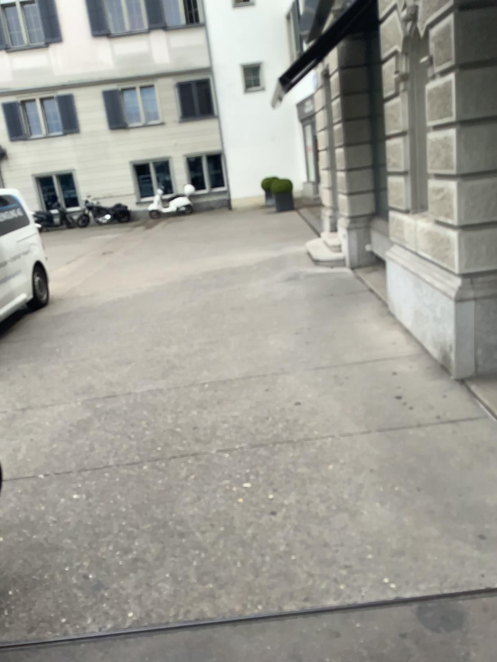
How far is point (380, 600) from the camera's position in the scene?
2.06 meters

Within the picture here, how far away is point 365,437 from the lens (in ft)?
10.7

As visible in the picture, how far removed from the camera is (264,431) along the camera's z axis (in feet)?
11.6

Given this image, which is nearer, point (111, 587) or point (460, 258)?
point (111, 587)

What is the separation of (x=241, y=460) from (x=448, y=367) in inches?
66.8

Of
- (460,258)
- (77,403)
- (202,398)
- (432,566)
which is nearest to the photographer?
(432,566)

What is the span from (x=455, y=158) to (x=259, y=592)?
2.75m

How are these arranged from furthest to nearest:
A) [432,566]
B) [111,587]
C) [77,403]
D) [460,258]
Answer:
[77,403], [460,258], [111,587], [432,566]

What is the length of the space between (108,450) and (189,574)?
1415 mm

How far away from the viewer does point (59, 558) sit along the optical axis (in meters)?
2.59

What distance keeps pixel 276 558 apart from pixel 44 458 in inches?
76.1

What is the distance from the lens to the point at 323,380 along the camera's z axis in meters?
4.21

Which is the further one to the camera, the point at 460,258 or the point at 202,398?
the point at 202,398

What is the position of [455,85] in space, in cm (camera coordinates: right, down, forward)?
(128, -146, 331)

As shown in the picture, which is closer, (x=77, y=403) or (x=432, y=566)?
(x=432, y=566)

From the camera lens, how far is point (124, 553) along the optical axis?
2.56 meters

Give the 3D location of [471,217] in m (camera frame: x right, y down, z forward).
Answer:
(1.42, -0.68, 3.43)

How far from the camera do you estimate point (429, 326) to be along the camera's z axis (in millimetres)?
4246

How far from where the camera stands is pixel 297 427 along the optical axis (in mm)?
3523

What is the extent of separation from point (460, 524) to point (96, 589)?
163cm

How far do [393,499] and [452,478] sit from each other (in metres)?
0.34

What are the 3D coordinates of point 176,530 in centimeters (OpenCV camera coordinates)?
(-35, 102, 267)

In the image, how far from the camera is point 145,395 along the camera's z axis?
442 cm
